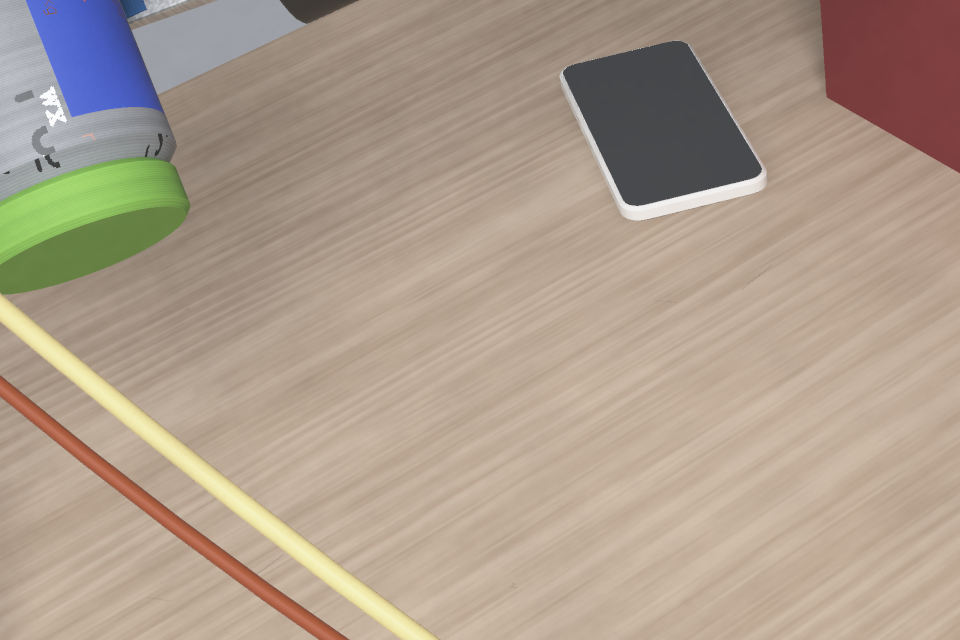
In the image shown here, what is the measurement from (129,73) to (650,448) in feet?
0.975

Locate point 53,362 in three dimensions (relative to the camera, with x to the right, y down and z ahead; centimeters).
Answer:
(-8.6, 0.9, 40.2)

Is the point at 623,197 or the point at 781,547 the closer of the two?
the point at 781,547

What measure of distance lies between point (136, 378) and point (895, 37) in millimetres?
366

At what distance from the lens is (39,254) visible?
543 mm

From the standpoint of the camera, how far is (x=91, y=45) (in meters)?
0.543

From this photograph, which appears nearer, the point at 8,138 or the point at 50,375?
the point at 8,138

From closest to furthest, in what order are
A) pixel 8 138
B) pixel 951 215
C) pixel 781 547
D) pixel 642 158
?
1. pixel 8 138
2. pixel 781 547
3. pixel 951 215
4. pixel 642 158

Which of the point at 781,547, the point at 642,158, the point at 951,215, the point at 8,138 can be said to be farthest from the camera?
the point at 642,158

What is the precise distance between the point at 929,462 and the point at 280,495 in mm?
249

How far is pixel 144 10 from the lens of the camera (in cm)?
59.9

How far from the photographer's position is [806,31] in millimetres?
1008

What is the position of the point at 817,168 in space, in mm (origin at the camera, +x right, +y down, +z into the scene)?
(153, -69, 907)

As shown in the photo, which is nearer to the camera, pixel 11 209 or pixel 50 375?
pixel 11 209

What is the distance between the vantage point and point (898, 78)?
2.938 feet

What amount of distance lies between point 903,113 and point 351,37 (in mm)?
322

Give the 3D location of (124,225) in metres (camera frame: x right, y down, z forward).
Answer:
(-0.098, -0.026, 0.549)

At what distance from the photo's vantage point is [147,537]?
77.5 centimetres

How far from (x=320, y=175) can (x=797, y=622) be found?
384mm

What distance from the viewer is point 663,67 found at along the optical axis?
986 mm

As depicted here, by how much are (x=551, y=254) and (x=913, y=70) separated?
18.0 cm

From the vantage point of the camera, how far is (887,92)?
0.908 metres

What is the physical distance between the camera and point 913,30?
0.870 meters
